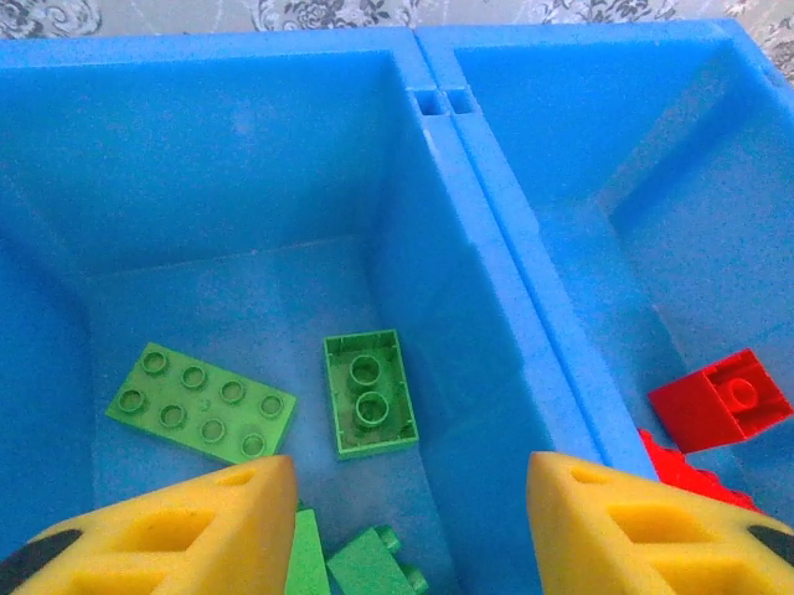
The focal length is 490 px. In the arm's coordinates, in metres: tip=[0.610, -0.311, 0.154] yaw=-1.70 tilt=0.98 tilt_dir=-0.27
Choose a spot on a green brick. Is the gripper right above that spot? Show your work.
Green brick: pixel (365, 569)
Where the gripper would land: (349, 528)
Gap right in the picture: about 0.003 m
Gap up in the picture: about -0.015 m
Picture right, in the arm's axes = (cos(yaw), sin(yaw)) = (cos(-1.70), sin(-1.70)) = (-0.129, -0.992)
Picture up, in the arm's axes = (-sin(yaw), cos(yaw)) = (0.992, -0.129)
Move = gap right * picture right + gap up * picture up = 0.003 * (-0.129, -0.992) + (-0.015) * (0.992, -0.129) = (-0.015, -0.001) m
Goal = tip + move = (0.610, -0.311) + (-0.015, -0.001) = (0.595, -0.312) m
Length of the move = sqrt((-0.015)^2 + (-0.001)^2) = 0.015 m
Lined up (within 0.02 m)? 0.015 < 0.02, so yes
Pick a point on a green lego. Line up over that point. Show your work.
Green lego: pixel (178, 397)
Where the gripper would land: (349, 528)
Gap right in the picture: about -0.070 m
Gap up in the picture: about 0.043 m
Picture right, in the arm's axes = (cos(yaw), sin(yaw)) = (cos(-1.70), sin(-1.70)) = (-0.129, -0.992)
Picture up, in the arm's axes = (-sin(yaw), cos(yaw)) = (0.992, -0.129)
Move = gap right * picture right + gap up * picture up = -0.070 * (-0.129, -0.992) + 0.043 * (0.992, -0.129) = (0.052, 0.064) m
Goal = tip + move = (0.610, -0.311) + (0.052, 0.064) = (0.662, -0.247) m
Length of the move = sqrt(0.052^2 + 0.064^2) = 0.082 m
Lined up before the move (within 0.02 m)? 0.082 >= 0.02, so no
